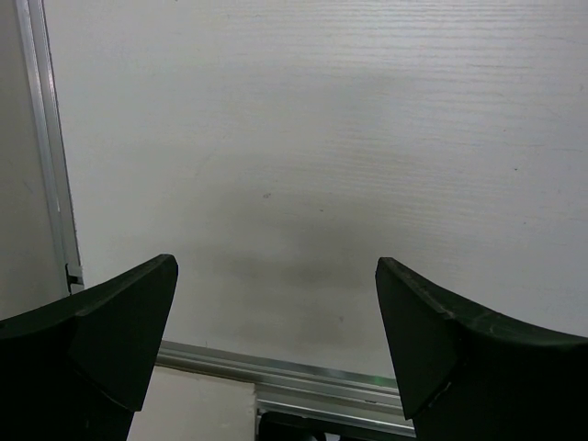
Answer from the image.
The 3D distance between the surface at [438, 390] and the surface at [174, 244] comes to 0.22 m.
Comparing the surface at [174, 244] with the surface at [544, 142], the nearer to the camera is the surface at [544, 142].
Measured point to point, the surface at [81, 88] and the surface at [181, 144] are 0.08 m apart.
The z-distance from the camera to the surface at [438, 390] is 0.09 m.
The camera is separated from the surface at [466, 58] by 0.20 m.
The Euclidean distance from the surface at [466, 58] to the surface at [544, 142] measures 0.07 m.
Relative to the camera, the surface at [81, 88] sits at a depth of 0.25 m.
